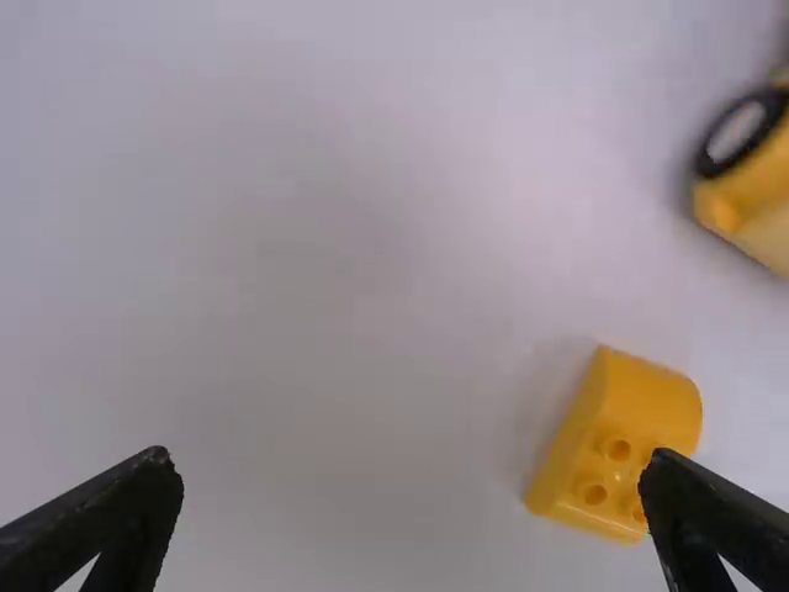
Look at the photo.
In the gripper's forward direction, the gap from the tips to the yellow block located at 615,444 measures 3.9 cm.
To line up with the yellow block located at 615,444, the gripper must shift right.
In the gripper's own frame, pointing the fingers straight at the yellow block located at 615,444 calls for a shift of 6.2 cm to the right and 2.8 cm down.
